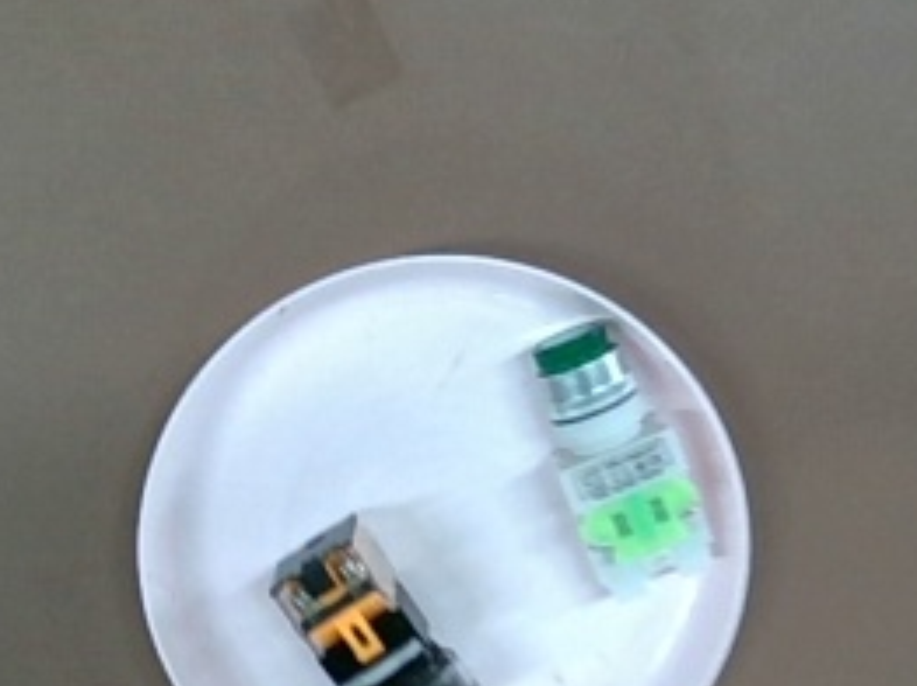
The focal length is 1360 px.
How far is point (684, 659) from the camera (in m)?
0.44
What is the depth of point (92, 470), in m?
0.41
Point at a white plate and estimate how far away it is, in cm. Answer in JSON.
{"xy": [376, 393], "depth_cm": 41.3}
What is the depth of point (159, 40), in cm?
38.4
